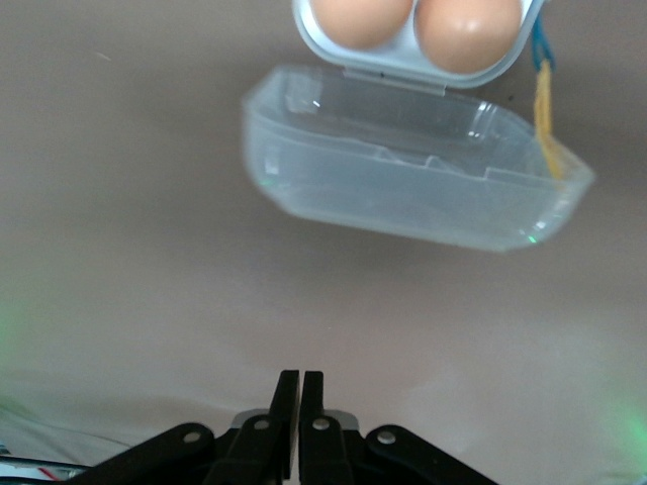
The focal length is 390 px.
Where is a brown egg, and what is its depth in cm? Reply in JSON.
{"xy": [466, 35], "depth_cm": 15.0}
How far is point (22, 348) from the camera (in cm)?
39.0
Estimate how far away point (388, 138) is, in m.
0.23
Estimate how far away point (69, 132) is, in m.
0.25
